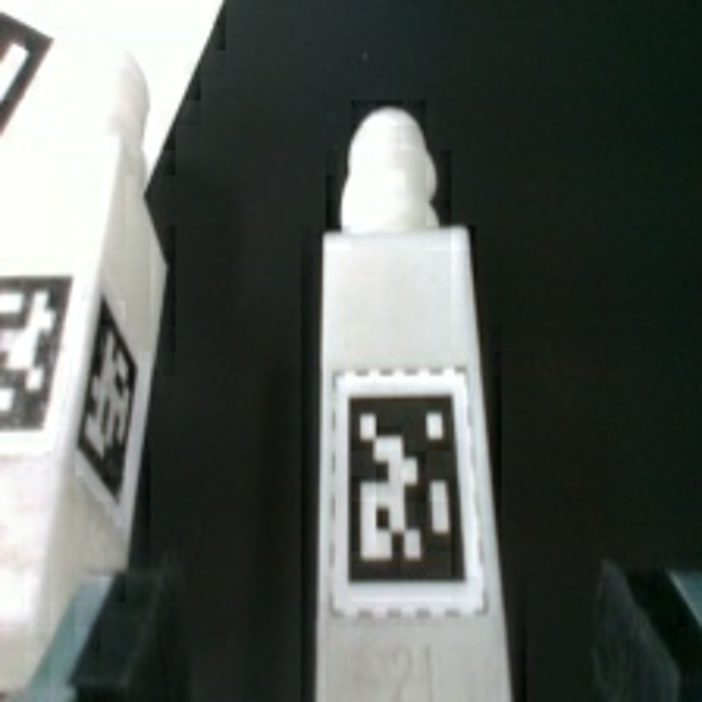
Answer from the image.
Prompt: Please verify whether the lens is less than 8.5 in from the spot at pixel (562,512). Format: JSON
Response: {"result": true}

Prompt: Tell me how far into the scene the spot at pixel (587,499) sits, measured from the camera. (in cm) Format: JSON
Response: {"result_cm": 11.6}

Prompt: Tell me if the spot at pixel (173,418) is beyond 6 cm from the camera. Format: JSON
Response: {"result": true}

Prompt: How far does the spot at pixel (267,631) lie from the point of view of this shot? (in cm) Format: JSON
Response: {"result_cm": 10.8}

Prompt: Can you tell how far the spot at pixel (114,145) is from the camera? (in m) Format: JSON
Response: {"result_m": 0.112}

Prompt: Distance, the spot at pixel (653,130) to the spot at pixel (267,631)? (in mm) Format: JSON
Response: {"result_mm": 136}

